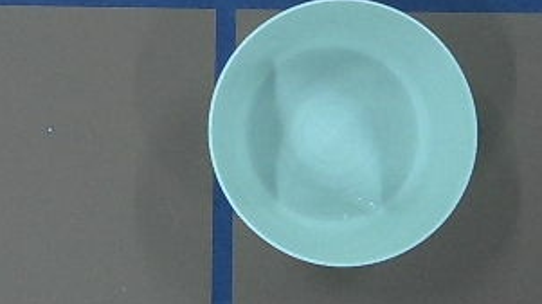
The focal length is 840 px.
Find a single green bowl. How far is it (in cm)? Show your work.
Position in the image: (343, 130)
Edges: (300, 4), (386, 260)
Size in the image = √((386 − 300)² + (260 − 4)²) = 270 px
Physical size ≈ 12.1 cm
Distance from the camera = focal length × physical size / size in the image = 840 × 12.1 / 270 = 37.6 cm
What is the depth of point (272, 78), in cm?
41.4
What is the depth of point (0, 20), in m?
0.421
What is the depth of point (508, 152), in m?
0.422
